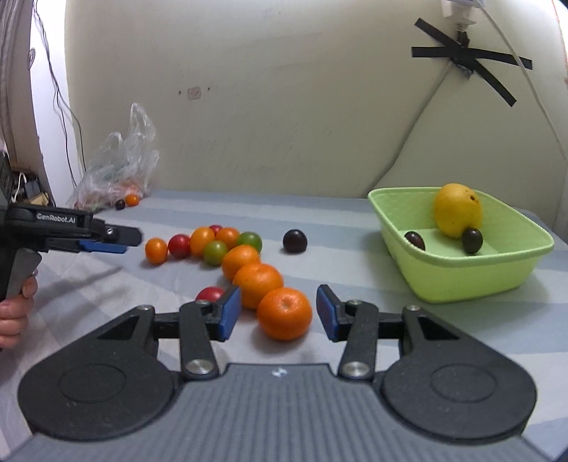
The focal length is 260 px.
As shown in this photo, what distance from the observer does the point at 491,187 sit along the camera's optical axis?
0.356m

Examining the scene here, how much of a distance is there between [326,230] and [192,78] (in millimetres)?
419

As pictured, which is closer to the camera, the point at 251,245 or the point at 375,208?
the point at 375,208

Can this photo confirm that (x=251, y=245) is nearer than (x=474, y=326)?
No

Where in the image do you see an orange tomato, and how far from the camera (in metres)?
(132, 200), 0.536 metres

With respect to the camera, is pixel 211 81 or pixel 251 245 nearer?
pixel 251 245

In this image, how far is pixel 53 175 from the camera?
0.645 metres

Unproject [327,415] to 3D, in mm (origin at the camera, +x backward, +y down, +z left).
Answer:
(-42, 37, -10)

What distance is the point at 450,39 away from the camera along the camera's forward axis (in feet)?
0.889

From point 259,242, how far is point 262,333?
0.114 metres

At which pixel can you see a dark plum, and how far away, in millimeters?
[295, 241], 291 millimeters

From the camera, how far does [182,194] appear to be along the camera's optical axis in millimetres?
572

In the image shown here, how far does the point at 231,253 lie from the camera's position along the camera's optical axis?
24.8cm

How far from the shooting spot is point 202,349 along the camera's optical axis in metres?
0.065

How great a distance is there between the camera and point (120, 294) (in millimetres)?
252

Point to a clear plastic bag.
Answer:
[117, 167]

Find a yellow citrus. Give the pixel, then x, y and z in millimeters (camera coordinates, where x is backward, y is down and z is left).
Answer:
(457, 209), at (-246, -22, -201)

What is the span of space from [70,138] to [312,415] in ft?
3.411

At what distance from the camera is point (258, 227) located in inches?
14.55

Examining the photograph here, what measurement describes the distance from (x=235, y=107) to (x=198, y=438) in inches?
20.41

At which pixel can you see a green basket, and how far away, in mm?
[462,281], 165 mm

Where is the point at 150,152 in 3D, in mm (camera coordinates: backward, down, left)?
(-569, -183, 304)
